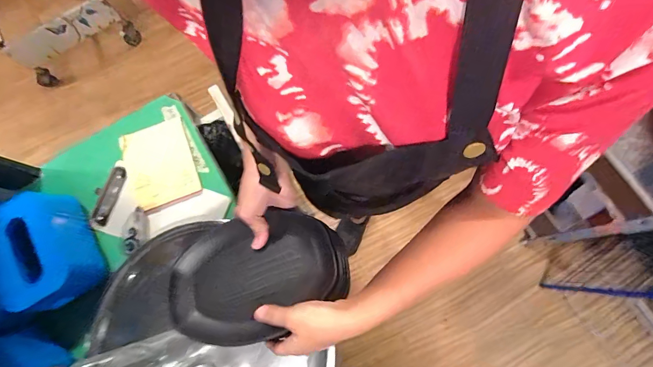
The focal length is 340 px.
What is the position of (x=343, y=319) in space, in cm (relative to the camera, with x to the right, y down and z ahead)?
(1.9, 14.3, 35.5)

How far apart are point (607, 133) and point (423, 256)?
0.191 m

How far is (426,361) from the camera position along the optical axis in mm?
1262

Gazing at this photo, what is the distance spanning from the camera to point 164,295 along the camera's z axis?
0.524 meters

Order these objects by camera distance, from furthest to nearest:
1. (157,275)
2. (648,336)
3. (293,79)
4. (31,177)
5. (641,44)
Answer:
1. (648,336)
2. (31,177)
3. (157,275)
4. (293,79)
5. (641,44)

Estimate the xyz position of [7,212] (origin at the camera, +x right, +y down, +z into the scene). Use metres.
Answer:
(-0.472, 0.044, 0.518)

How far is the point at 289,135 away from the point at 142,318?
1.342 ft

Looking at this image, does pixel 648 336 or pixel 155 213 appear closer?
pixel 155 213

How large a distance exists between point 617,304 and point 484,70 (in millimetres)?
1451

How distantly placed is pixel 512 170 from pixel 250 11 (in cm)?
23.4

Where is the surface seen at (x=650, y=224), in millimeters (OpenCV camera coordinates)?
(741, 94, 765)

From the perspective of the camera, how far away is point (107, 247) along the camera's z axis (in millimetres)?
556

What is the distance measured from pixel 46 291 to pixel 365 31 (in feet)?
1.916

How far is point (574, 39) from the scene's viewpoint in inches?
7.16

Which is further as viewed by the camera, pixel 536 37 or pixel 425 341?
pixel 425 341

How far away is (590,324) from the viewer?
120.2 centimetres

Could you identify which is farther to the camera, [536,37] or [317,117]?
[317,117]

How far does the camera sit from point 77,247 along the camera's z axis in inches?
21.69

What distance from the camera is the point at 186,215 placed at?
22.03 inches

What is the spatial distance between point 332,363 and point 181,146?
41.8 centimetres

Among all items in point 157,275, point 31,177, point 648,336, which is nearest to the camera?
point 157,275

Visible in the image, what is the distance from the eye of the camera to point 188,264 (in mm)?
460

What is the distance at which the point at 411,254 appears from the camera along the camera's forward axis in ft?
1.213
